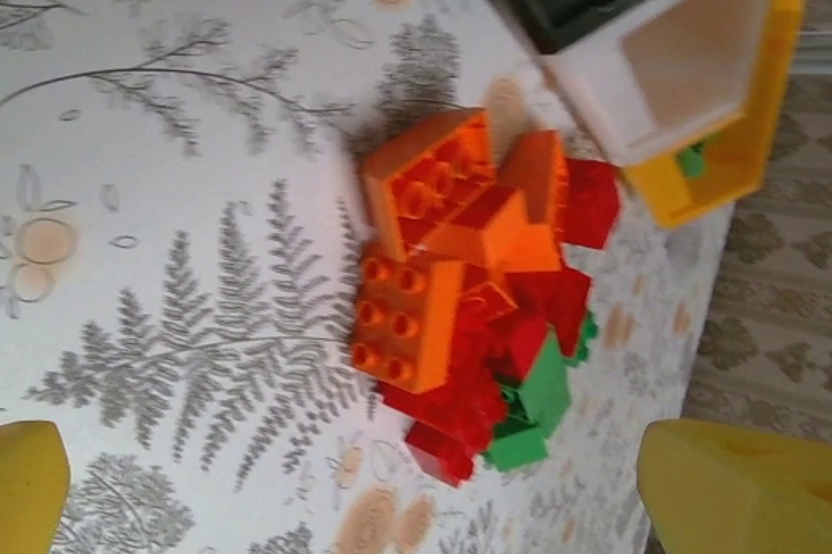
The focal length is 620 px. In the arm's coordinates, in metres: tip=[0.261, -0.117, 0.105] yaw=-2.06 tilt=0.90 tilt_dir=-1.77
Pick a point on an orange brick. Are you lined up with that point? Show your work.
Orange brick: pixel (402, 340)
Spot straight below the gripper: (81, 310)
Error right in the image: about 0.101 m
Error up in the image: about -0.037 m
Image right, in the arm's axes = (cos(yaw), sin(yaw)) = (cos(-2.06), sin(-2.06)) = (-0.470, -0.883)
Image up, in the arm's axes = (-sin(yaw), cos(yaw)) = (0.883, -0.470)
Move = error right * image right + error up * image up = 0.101 * (-0.470, -0.883) + (-0.037) * (0.883, -0.470) = (-0.080, -0.072) m
Goal = tip + move = (0.261, -0.117) + (-0.080, -0.072) = (0.181, -0.189) m
Length of the move = sqrt((-0.080)^2 + (-0.072)^2) = 0.108 m
Lined up (within 0.02 m)? 0.108 >= 0.02, so no
